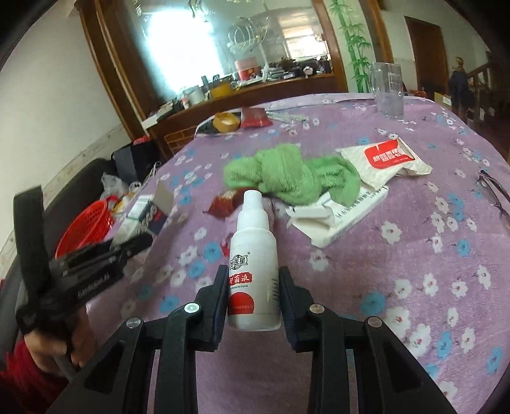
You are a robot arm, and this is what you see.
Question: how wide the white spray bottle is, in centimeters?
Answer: 2.9 centimeters

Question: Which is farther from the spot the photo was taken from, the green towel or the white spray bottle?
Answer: the green towel

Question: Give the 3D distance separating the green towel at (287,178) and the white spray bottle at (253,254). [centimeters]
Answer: 10.9 centimeters

